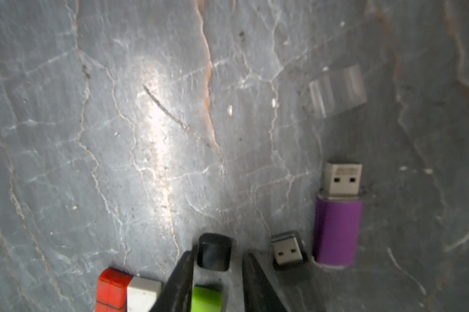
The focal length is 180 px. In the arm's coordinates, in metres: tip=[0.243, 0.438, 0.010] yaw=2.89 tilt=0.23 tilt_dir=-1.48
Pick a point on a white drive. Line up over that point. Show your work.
White drive: at (143, 298)
Going straight down, the gripper lands at: (221, 260)
Gap right in the picture ≈ -0.044 m
Gap up in the picture ≈ -0.025 m
Picture right, in the arm's axes = (cos(yaw), sin(yaw)) = (cos(2.89), sin(2.89)) = (-0.969, 0.249)
Picture up, in the arm's axes = (-sin(yaw), cos(yaw)) = (-0.249, -0.969)
Move = gap right × picture right + gap up × picture up = -0.044 × (-0.969, 0.249) + (-0.025) × (-0.249, -0.969) = (0.049, 0.013) m
Target = tip + move = (0.243, 0.438) + (0.049, 0.013) = (0.292, 0.451) m
Distance to move = √(0.049² + 0.013²) = 0.051 m
Lined up before moving (within 0.02 m)? 0.051 ≥ 0.02, so no
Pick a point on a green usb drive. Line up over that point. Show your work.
Green usb drive: at (206, 301)
Going straight down, the gripper lands at: (221, 260)
Gap right in the picture ≈ -0.007 m
Gap up in the picture ≈ -0.020 m
Picture right, in the arm's axes = (cos(yaw), sin(yaw)) = (cos(2.89), sin(2.89)) = (-0.969, 0.249)
Picture up, in the arm's axes = (-sin(yaw), cos(yaw)) = (-0.249, -0.969)
Move = gap right × picture right + gap up × picture up = -0.007 × (-0.969, 0.249) + (-0.020) × (-0.249, -0.969) = (0.012, 0.018) m
Target = tip + move = (0.243, 0.438) + (0.012, 0.018) = (0.255, 0.456) m
Distance to move = √(0.012² + 0.018²) = 0.022 m
Lined up before moving (within 0.02 m)? 0.022 ≥ 0.02, so no
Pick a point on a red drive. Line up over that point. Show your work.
Red drive: at (111, 294)
Going straight down, the gripper lands at: (221, 260)
Gap right in the picture ≈ -0.063 m
Gap up in the picture ≈ -0.023 m
Picture right, in the arm's axes = (cos(yaw), sin(yaw)) = (cos(2.89), sin(2.89)) = (-0.969, 0.249)
Picture up, in the arm's axes = (-sin(yaw), cos(yaw)) = (-0.249, -0.969)
Move = gap right × picture right + gap up × picture up = -0.063 × (-0.969, 0.249) + (-0.023) × (-0.249, -0.969) = (0.067, 0.007) m
Target = tip + move = (0.243, 0.438) + (0.067, 0.007) = (0.310, 0.445) m
Distance to move = √(0.067² + 0.007²) = 0.067 m
Lined up before moving (within 0.02 m)? 0.067 ≥ 0.02, so no
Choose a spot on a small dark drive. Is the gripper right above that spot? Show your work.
Small dark drive: at (287, 251)
Going straight down, the gripper lands at: (221, 260)
Gap right in the picture ≈ 0.032 m
Gap up in the picture ≈ 0.011 m
Picture right, in the arm's axes = (cos(yaw), sin(yaw)) = (cos(2.89), sin(2.89)) = (-0.969, 0.249)
Picture up, in the arm's axes = (-sin(yaw), cos(yaw)) = (-0.249, -0.969)
Move = gap right × picture right + gap up × picture up = 0.032 × (-0.969, 0.249) + 0.011 × (-0.249, -0.969) = (-0.034, -0.003) m
Target = tip + move = (0.243, 0.438) + (-0.034, -0.003) = (0.209, 0.435) m
Distance to move = √((-0.034)² + (-0.003)²) = 0.034 m
Lined up (within 0.02 m)? 0.034 ≥ 0.02, so no
